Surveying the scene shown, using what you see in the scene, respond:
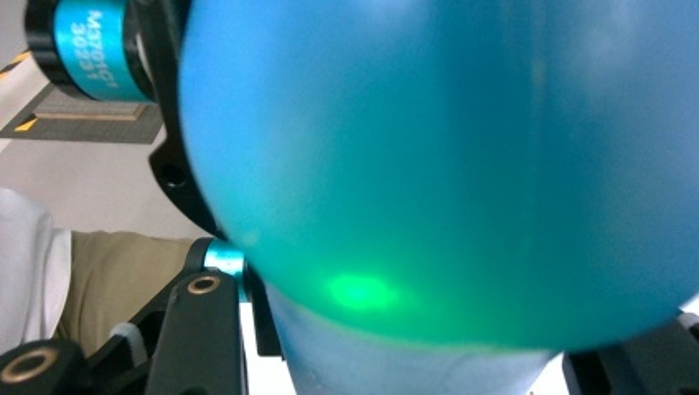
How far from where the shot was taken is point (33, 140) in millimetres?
1254

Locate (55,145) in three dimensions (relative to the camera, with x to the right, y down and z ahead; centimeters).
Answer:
(-102.0, -18.5, 123.8)

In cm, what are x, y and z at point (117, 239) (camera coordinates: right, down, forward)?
(-26.5, 4.7, 41.0)

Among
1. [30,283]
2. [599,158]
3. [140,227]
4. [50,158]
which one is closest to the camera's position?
[599,158]

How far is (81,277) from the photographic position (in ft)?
1.199

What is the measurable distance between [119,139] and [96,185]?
0.209 m

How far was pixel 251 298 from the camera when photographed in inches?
3.86

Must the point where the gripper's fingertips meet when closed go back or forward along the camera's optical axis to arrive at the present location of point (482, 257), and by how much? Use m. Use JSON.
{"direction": "back", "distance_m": 0.060}

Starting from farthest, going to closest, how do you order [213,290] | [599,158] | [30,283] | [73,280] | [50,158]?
[50,158]
[73,280]
[30,283]
[213,290]
[599,158]

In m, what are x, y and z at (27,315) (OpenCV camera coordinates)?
(-0.292, 0.107, 0.324)

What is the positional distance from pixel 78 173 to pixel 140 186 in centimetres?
22.4

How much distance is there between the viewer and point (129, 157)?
1216 millimetres

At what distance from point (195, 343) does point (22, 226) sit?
403mm

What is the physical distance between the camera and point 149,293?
372 mm

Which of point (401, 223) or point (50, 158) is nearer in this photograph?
point (401, 223)

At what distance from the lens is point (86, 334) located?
13.68 inches

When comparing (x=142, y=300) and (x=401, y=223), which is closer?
(x=401, y=223)

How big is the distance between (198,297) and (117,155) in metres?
1.382

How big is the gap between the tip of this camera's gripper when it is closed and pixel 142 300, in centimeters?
35.1

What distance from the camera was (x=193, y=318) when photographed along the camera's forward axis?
68 mm

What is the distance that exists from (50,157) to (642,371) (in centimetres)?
156.9

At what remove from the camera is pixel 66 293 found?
0.350 meters

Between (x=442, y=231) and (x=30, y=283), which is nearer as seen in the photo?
(x=442, y=231)

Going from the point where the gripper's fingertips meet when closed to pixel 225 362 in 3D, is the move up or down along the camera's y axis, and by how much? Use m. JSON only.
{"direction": "down", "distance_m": 0.019}

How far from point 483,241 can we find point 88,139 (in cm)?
154.1

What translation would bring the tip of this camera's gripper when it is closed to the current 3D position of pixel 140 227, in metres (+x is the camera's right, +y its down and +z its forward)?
(-0.615, 0.078, 0.931)

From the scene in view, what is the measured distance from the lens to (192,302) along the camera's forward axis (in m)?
0.072
